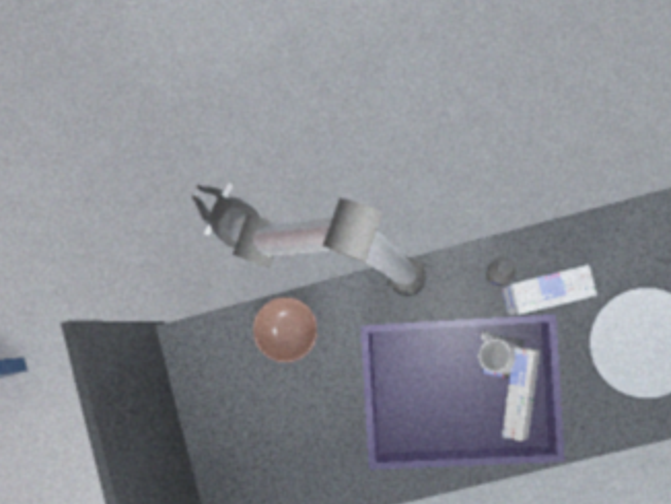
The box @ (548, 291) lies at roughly 144 centimetres from the camera.
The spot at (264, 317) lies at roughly 168 centimetres from the camera.
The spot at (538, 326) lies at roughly 163 centimetres from the camera.
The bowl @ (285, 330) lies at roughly 170 centimetres from the camera.
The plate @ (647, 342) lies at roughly 160 centimetres from the camera.
